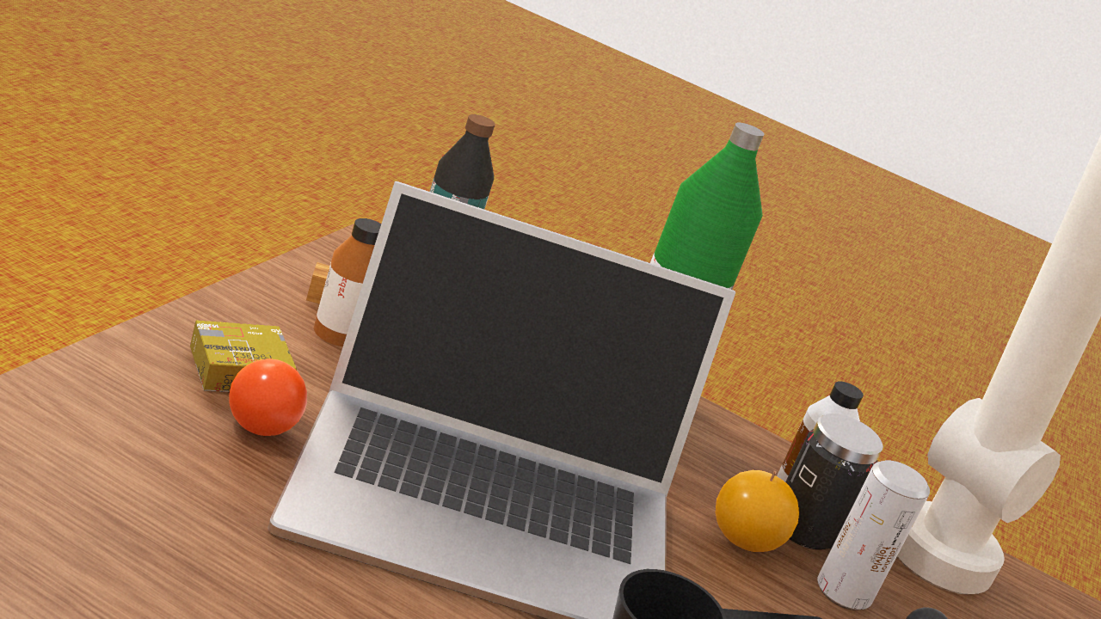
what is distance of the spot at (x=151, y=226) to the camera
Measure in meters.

3.33 m.

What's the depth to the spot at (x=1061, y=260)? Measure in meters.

1.19 m.

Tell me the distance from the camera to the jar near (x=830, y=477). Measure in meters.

1.27 m.

